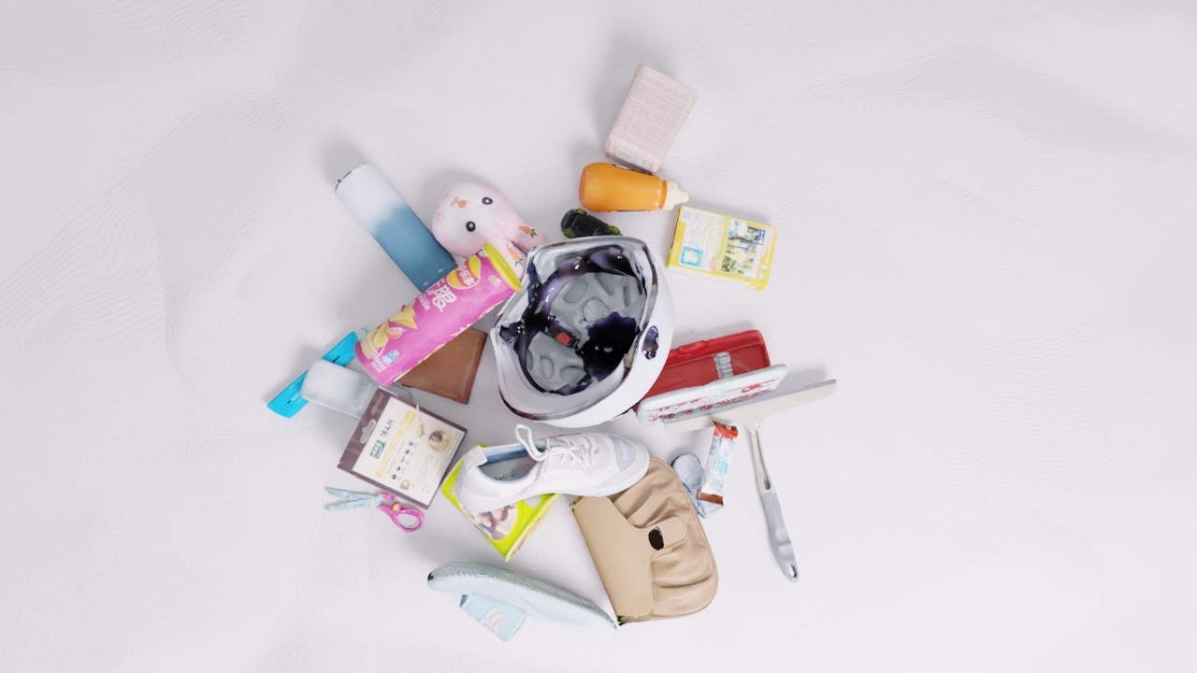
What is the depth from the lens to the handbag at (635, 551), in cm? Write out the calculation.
Opposite edges: (650, 459), (710, 603)
True size across the view ≈ 19.8 cm
Apparent size = √((710 − 650)² + (603 − 459)²) = 156 px
Focal length ≈ 860 px
Distance = focal length × true size / apparent size = 860 × 19.8 / 156 = 109.2 cm
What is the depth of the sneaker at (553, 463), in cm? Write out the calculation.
Opposite edges: (455, 487), (651, 458)
True size across the view ≈ 23.5 cm
Apparent size = √((651 − 455)² + (487 − 458)²) = 198 px
Distance = focal length × true size / apparent size = 860 × 23.5 / 198 = 102.1 cm
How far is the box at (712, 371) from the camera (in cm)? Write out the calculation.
Opposite edges: (634, 409), (788, 370)
True size across the view ≈ 20.6 cm
Apparent size = √((788 − 634)² + (409 − 370)²) = 159 px
Distance = focal length × true size / apparent size = 860 × 20.6 / 159 = 111.4 cm
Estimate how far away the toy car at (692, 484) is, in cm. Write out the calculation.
Opposite edges: (679, 454), (713, 513)
True size across the view ≈ 9.0 cm
Apparent size = √((713 − 679)² + (513 − 454)²) = 68 px
Distance = focal length × true size / apparent size = 860 × 9.0 / 68 = 113.8 cm
